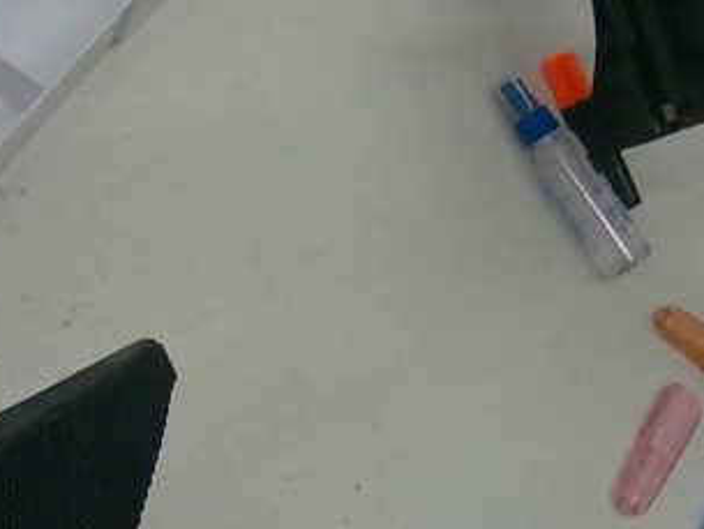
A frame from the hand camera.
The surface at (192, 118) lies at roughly 44 centimeters from the camera.
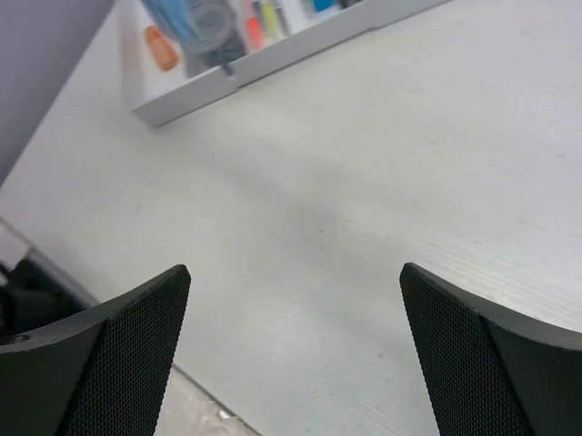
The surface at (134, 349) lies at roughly 10 centimeters from the camera.
